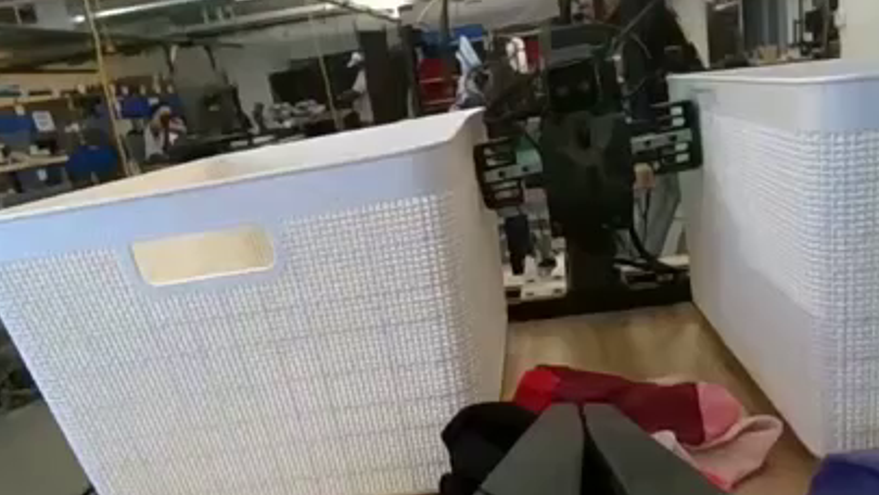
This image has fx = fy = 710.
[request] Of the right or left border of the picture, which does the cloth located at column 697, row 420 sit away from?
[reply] left
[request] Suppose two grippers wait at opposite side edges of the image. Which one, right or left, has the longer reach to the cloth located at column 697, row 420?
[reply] left
